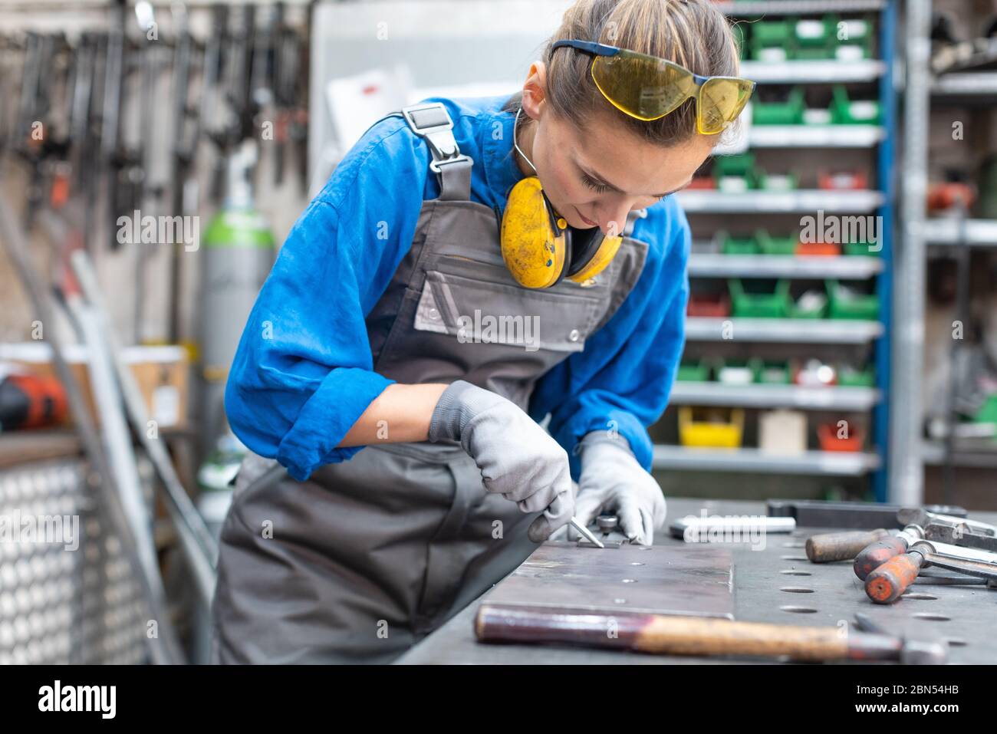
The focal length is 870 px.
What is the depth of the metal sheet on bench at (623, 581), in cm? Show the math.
Endpoints: (482, 598), (733, 610)
Physical size ≈ 24.1 cm
Apparent size = √((733 − 482)² + (610 − 598)²) = 251 px
Depth = focal length × physical size / apparent size = 870 × 24.1 / 251 = 83.5 cm
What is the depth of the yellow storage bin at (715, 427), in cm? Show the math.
Endpoints: (677, 424), (744, 428)
Physical size ≈ 27.1 cm
Apparent size = √((744 − 677)² + (428 − 424)²) = 67 px
Depth = focal length × physical size / apparent size = 870 × 27.1 / 67 = 351.9 cm
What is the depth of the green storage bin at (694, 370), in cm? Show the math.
Endpoints: (677, 371), (712, 371)
Physical size ≈ 13.9 cm
Apparent size = 712 − 677 = 35 px
Depth = focal length × physical size / apparent size = 870 × 13.9 / 35 = 345.5 cm
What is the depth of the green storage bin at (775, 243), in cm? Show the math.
Endpoints: (754, 240), (797, 244)
Physical size ≈ 17.2 cm
Apparent size = √((797 − 754)² + (244 − 240)²) = 43 px
Depth = focal length × physical size / apparent size = 870 × 17.2 / 43 = 348.0 cm
